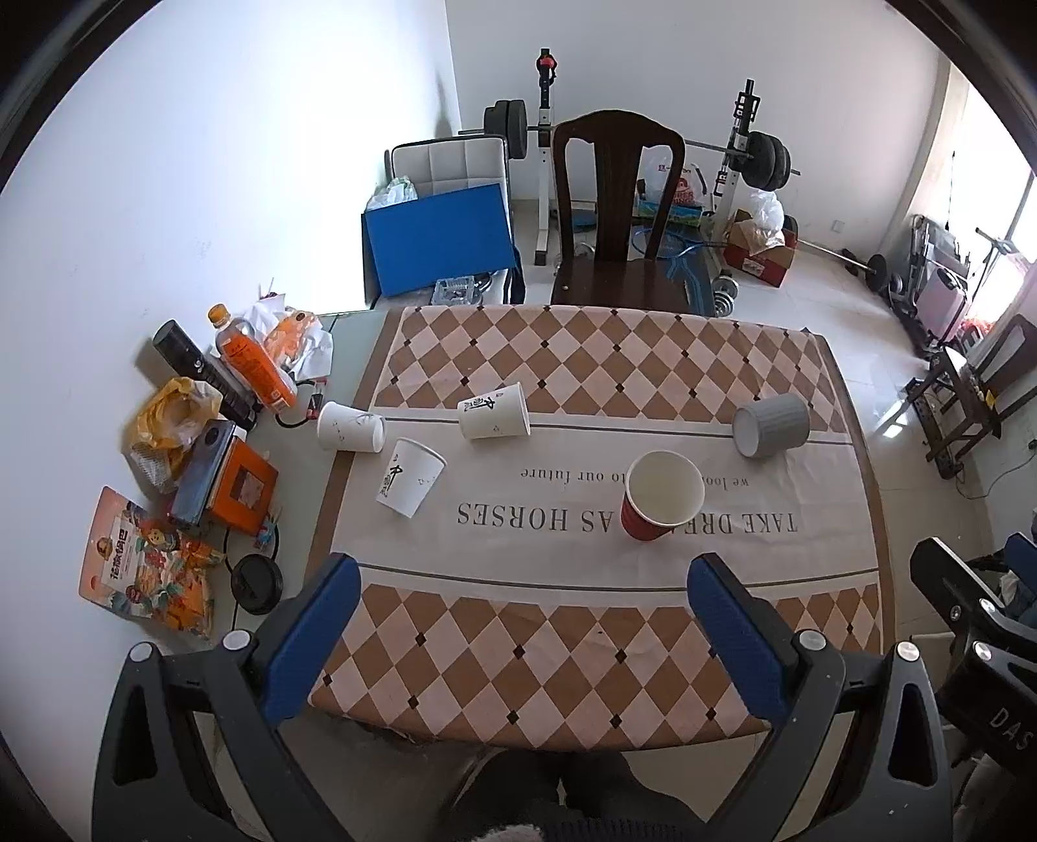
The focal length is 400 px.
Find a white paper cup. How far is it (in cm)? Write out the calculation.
Location: (498, 413)
Endpoints: (458, 418), (527, 408)
Size in pixels = √((527 - 458)² + (418 - 408)²) = 70 px
Physical size ≈ 9.3 cm
Distance = focal length · physical size / size in pixels = 400 · 9.3 / 70 = 53.1 cm
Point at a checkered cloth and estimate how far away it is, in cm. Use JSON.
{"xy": [422, 664], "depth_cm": 41.5}
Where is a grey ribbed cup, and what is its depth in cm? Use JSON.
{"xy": [772, 425], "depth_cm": 46.7}
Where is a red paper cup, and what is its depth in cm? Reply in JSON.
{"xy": [664, 495], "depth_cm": 44.1}
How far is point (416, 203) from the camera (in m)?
1.029
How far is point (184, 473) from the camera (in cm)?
42.1
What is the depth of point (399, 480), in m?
0.477
